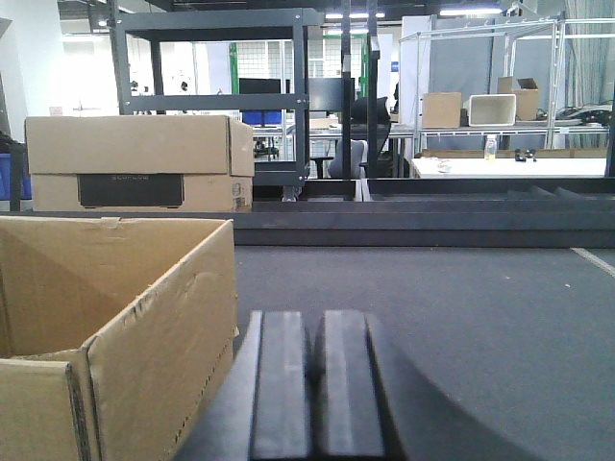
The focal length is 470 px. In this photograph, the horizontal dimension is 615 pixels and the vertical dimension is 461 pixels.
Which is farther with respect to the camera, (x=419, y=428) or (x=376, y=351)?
(x=376, y=351)

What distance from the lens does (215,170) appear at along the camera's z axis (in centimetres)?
108.0

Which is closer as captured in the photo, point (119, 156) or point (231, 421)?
point (231, 421)

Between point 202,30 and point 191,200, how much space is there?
3.130ft

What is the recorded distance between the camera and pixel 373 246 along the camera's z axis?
102.9 cm

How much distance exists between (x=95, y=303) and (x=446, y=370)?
0.45 metres

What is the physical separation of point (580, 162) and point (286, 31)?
1737 millimetres

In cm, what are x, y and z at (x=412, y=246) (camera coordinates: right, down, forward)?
(22.8, 6.8, 102.4)

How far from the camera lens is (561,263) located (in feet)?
3.01

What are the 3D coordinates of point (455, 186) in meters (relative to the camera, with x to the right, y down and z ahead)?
(0.577, -0.109, 1.857)

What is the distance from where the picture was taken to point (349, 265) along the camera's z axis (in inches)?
36.45

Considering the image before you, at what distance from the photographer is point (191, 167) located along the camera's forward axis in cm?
110.6

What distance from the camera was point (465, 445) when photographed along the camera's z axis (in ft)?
0.21

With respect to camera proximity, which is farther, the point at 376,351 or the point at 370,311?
the point at 370,311

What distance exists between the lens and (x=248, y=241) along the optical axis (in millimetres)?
1041

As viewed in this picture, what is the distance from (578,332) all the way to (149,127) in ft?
3.06

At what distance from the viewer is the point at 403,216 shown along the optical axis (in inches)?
39.35

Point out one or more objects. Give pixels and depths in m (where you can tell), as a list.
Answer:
- dark rack [222,95]
- open-topped carton [145,317]: 0.328 m
